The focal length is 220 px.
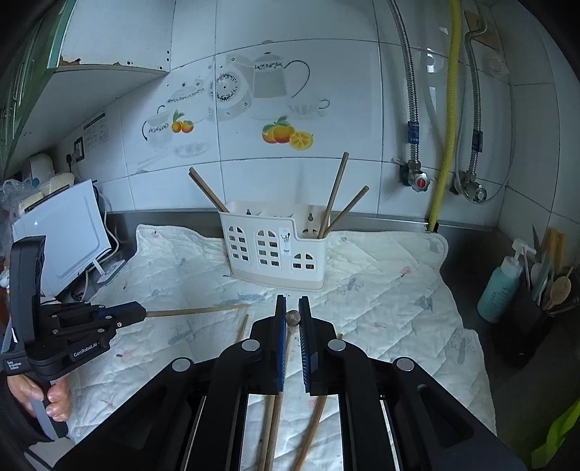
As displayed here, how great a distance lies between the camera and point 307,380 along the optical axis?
70mm

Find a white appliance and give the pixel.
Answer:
(62, 239)

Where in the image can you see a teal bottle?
(500, 290)

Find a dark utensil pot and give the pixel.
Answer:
[533,308]

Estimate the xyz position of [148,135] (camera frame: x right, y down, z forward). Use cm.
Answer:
(-35.7, -28.3, 43.3)

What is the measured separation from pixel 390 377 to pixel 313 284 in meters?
0.34

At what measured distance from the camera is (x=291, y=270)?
393mm

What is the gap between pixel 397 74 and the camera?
0.934 ft

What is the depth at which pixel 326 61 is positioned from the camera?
30.2 cm

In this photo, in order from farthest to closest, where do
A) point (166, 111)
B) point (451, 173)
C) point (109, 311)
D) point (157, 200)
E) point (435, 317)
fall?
point (157, 200)
point (166, 111)
point (451, 173)
point (435, 317)
point (109, 311)

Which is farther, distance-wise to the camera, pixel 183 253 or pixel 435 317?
pixel 183 253

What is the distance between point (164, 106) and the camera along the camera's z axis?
0.39m

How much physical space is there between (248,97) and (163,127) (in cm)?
23.0

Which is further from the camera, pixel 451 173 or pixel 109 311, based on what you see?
pixel 451 173

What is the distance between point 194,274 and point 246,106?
0.37m

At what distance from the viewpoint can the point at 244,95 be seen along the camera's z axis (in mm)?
363

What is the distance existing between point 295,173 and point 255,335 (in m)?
0.38

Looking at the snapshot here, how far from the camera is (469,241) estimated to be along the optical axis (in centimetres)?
37.4

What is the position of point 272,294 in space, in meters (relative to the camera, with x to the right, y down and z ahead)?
(-0.030, 0.087, 0.401)

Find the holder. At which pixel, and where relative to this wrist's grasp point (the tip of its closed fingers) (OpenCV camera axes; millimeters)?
[276, 250], offset (-24, -30, 251)

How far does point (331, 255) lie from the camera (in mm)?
447
